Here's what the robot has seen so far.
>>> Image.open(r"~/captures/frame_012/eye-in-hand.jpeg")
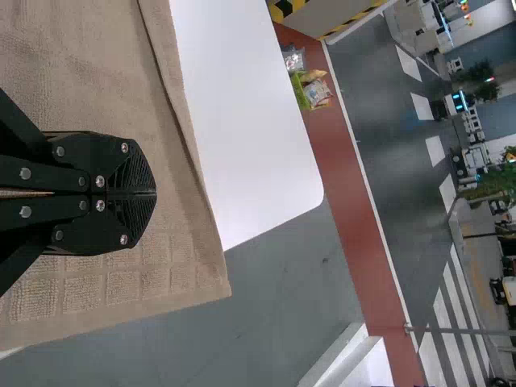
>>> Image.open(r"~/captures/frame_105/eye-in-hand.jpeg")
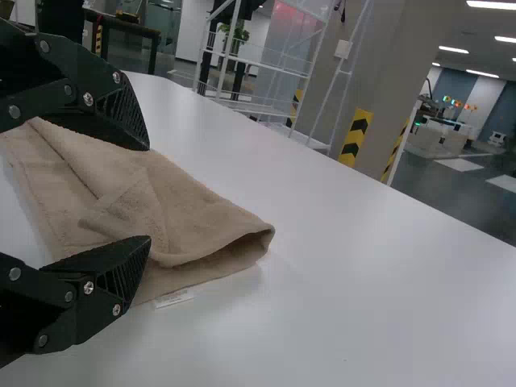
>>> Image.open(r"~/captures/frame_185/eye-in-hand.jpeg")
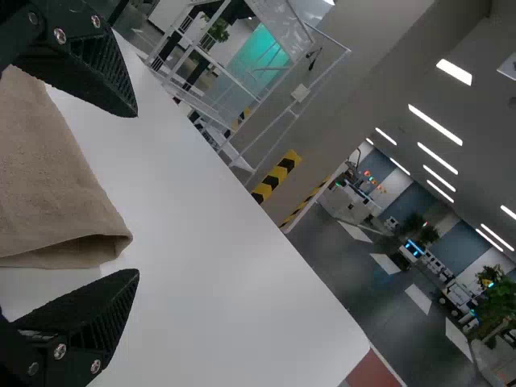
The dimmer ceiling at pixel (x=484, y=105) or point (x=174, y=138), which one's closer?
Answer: point (x=174, y=138)
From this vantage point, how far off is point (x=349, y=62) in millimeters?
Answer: 2345
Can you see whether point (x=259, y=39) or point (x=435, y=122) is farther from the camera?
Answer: point (x=435, y=122)
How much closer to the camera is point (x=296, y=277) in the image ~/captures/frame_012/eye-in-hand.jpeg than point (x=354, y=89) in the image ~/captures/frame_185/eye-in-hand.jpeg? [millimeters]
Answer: 497
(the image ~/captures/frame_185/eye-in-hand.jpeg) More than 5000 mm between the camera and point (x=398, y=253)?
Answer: yes
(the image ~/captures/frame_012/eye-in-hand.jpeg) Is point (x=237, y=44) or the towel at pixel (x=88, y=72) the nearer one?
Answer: towel at pixel (x=88, y=72)
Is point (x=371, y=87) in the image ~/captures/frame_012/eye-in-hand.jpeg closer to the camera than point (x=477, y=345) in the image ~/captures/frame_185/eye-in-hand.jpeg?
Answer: yes
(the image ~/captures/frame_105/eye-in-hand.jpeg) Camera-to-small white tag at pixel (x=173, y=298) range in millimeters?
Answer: 222
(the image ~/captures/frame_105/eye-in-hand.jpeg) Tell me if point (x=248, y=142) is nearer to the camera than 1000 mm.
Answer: yes
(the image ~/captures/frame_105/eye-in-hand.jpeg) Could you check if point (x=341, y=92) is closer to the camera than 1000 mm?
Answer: no
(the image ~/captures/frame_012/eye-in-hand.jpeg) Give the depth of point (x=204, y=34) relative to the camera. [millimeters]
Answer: 410
